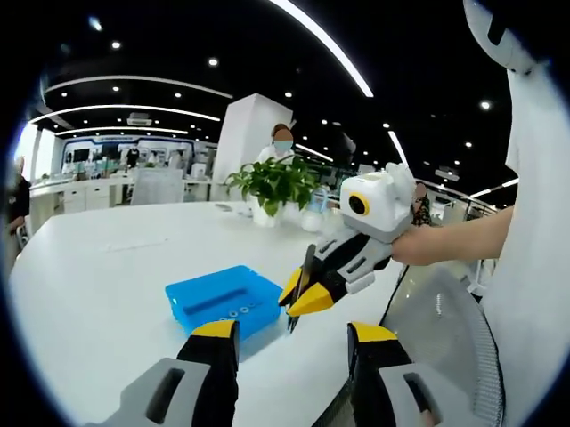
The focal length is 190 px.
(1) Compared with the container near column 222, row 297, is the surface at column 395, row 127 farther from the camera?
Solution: Yes
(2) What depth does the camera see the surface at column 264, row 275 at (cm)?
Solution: 44.0 centimeters, roughly.
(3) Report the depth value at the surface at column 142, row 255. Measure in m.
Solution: 0.369 meters.
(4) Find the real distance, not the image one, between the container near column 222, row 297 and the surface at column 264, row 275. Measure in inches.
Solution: 5.5 inches or so.
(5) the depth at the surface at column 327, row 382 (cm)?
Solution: Approximately 18.9 centimeters.
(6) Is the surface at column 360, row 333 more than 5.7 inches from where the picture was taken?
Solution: No
